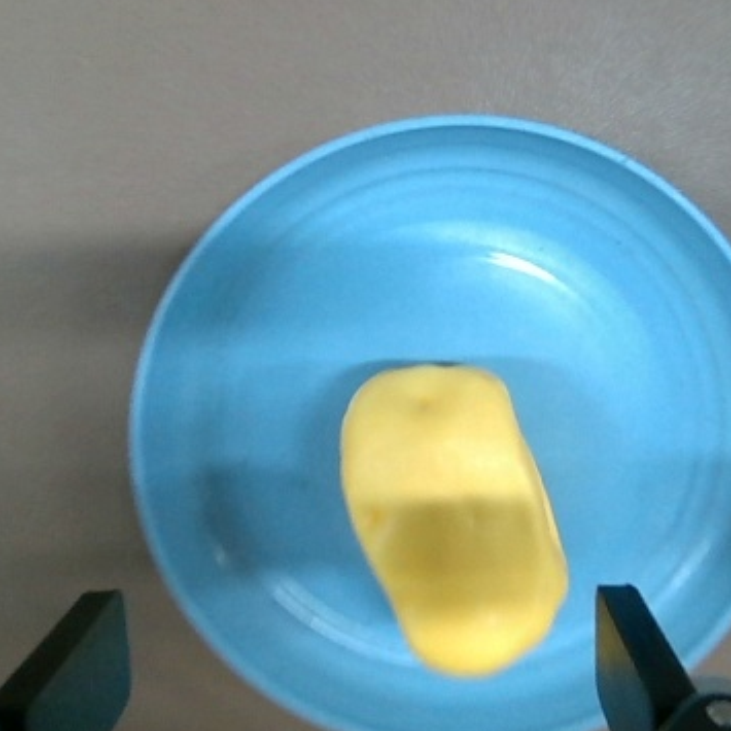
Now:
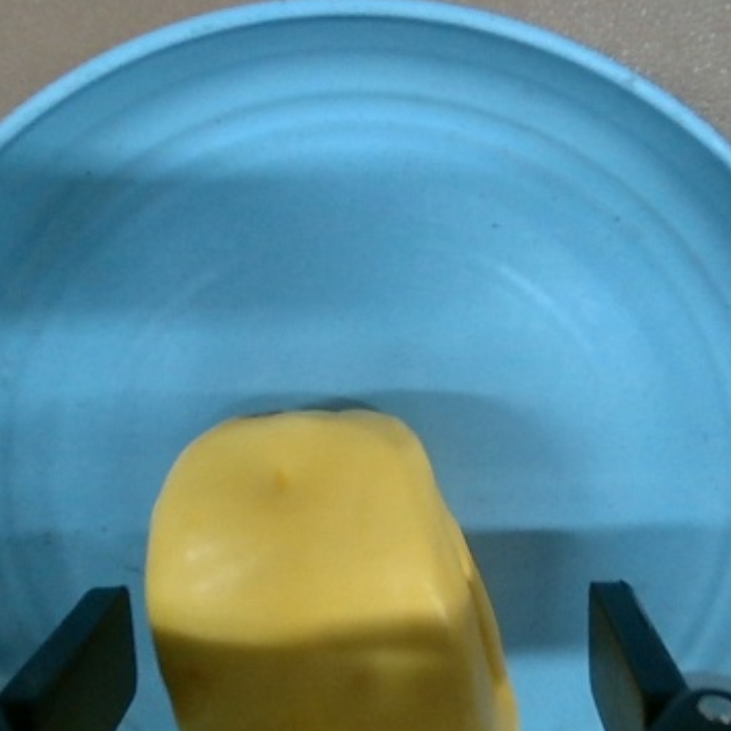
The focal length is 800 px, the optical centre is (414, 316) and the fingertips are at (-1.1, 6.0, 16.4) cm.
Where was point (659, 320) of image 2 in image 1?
[648, 307]
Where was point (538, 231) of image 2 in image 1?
[568, 252]
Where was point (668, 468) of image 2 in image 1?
[657, 404]
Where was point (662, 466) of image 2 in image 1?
[653, 403]
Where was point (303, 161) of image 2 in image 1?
[418, 213]
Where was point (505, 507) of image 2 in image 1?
[553, 430]
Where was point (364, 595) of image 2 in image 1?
[477, 468]
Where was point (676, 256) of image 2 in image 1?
[657, 266]
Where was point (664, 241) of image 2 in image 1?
[649, 257]
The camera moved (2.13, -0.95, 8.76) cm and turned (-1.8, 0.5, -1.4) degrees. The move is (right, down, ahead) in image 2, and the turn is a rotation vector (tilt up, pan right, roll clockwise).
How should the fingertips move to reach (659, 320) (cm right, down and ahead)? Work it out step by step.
Same point in image 1: (648, 307)
Lens distortion: small
With the camera's turn undone = (648, 307) rotated by (1.8, -0.5, 1.4) degrees = (641, 288)
Disparity in y = 288 − 320 = -32 px
Pixels from centre = 288 − 316 = -28 px
Depth = (focal length × move down − pixels from centre × move ahead) ÷ disparity = (800 × (-0.95) − (-28) × 8.76) ÷ (-32) = (-760 − (-245.28)) ÷ (-32) = -514.72 ÷ (-32) = 16.1 cm
Right of the camera = (x − centre x) × depth ÷ focal length = (659 − 414) × 16.1 ÷ 800 = 4.9 cm
Down from the camera = (y − centre y) × depth ÷ focal length = (320 − 316) × 16.1 ÷ 800 = 0.1 cm
From the fingertips = (right, down, depth) − fingertips = (4.9, 0.1, 16.1) − (-1.1, 6.0, 16.4) = (6.0, -5.9, -0.3) cm
If I closed now, would that point be between the fingertips? no
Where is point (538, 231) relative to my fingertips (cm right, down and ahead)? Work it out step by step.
Same point in image 1: (568, 252)
Lens distortion: small
With the camera's turn undone = (568, 252) rotated by (1.8, -0.5, 1.4) degrees = (563, 230)
Disparity in x = 563 − 538 = 25 px
Pixels from centre = 563 − 414 = 149 px
Depth = (focal length × move right − pixels from centre × move ahead) ÷ disparity = (800 × 2.13 − 149 × 8.76) ÷ 25 = (1704 − 1305.24) ÷ 25 = 398.76 ÷ 25 = 16.0 cm
Right of the camera = (x − centre x) × depth ÷ focal length = (538 − 414) × 16.0 ÷ 800 = 2.5 cm
Down from the camera = (y − centre y) × depth ÷ focal length = (231 − 316) × 16.0 ÷ 800 = -1.7 cm
From the fingertips = (right, down, depth) − fingertips = (2.5, -1.7, 16.0) − (-1.1, 6.0, 16.4) = (3.6, -7.7, -0.4) cm
If I closed now, would that point be between the fingertips? no
